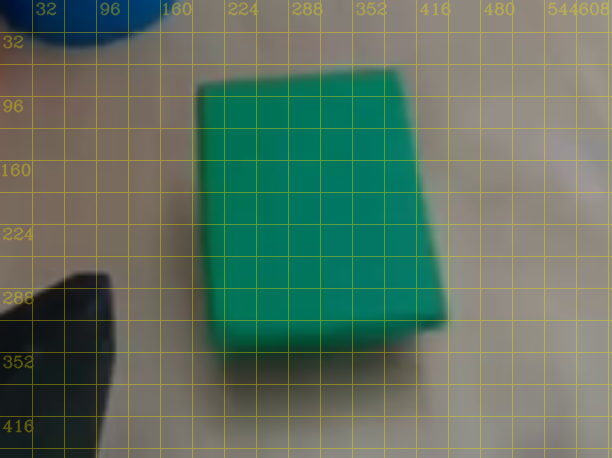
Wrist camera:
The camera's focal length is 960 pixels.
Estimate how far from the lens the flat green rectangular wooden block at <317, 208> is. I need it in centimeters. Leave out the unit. 12.6
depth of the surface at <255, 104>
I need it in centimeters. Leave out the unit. 13.3
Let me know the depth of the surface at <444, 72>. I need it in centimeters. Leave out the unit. 16.2
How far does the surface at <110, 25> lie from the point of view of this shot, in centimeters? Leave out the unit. 15.8
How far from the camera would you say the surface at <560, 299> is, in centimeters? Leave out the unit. 14.3
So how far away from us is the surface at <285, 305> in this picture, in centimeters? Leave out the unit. 11.9
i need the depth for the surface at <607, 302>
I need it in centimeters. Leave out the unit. 14.3
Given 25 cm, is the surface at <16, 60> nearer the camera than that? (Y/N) Y
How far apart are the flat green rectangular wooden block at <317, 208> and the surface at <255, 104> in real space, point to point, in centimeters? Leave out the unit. 1.8
